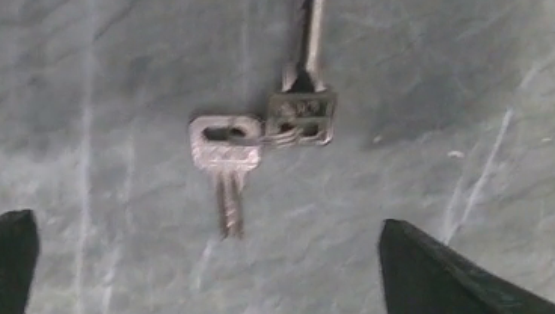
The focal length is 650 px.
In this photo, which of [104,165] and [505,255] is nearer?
[104,165]

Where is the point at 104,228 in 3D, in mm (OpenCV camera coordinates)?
(-49, 20, 180)

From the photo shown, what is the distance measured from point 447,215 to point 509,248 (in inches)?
0.95

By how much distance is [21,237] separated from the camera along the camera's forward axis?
0.138m

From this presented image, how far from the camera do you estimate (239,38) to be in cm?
15.5

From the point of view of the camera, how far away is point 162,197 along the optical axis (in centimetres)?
17.6

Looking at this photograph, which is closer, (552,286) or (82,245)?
(82,245)

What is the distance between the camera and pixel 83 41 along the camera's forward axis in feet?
0.497

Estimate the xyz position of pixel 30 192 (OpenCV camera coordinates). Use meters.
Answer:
(-0.067, 0.010, 0.172)

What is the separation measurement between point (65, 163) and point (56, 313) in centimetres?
5.5

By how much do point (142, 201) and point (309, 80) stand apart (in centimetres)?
5.7

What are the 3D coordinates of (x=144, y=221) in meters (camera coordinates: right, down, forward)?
(-0.037, 0.018, 0.180)

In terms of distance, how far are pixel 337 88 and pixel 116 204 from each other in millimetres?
67

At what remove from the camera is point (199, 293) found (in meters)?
0.195

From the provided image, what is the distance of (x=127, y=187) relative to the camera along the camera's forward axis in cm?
17.4

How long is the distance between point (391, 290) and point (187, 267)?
0.071 metres

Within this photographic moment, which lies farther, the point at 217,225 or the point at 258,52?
the point at 217,225

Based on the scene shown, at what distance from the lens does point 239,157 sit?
0.554ft

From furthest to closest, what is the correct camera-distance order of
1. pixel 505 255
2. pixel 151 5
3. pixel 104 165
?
pixel 505 255, pixel 104 165, pixel 151 5

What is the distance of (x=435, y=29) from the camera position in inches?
6.22

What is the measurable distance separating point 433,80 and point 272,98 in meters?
0.040

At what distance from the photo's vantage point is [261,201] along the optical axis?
18.0cm

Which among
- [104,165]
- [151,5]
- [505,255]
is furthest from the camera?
[505,255]
